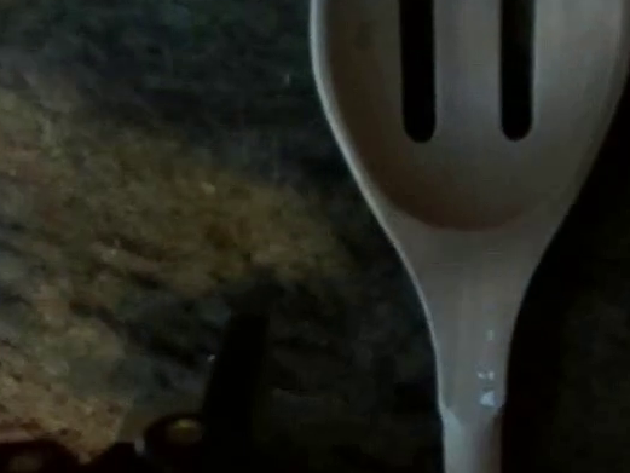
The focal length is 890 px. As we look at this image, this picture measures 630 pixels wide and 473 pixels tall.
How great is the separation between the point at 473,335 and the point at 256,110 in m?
0.063

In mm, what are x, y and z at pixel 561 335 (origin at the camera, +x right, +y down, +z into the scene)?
(54, 22, 192)

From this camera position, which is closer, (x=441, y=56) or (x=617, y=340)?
(x=441, y=56)

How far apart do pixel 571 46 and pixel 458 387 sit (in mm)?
72

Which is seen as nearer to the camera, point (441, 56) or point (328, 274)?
point (441, 56)

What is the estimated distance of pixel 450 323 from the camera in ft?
0.586

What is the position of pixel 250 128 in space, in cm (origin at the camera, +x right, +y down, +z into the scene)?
(-1.3, -2.2, 18.1)

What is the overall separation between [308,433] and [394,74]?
0.295 feet

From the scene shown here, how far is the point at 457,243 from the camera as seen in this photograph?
0.562 ft

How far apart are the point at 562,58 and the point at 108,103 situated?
0.294 feet

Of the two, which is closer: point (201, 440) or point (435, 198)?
point (201, 440)

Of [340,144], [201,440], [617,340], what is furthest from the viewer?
[617,340]

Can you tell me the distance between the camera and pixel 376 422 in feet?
0.677

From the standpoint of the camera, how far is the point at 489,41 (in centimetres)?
16.5

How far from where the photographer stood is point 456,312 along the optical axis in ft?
0.582

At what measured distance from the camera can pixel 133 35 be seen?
176 millimetres

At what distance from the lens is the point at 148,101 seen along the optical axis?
0.181 meters

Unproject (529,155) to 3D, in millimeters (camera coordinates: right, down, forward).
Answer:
(40, -15, 167)

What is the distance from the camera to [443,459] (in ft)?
0.683

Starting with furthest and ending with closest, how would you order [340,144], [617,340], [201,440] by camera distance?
[617,340] → [340,144] → [201,440]

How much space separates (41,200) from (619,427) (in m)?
0.138

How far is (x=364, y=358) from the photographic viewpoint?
200 mm
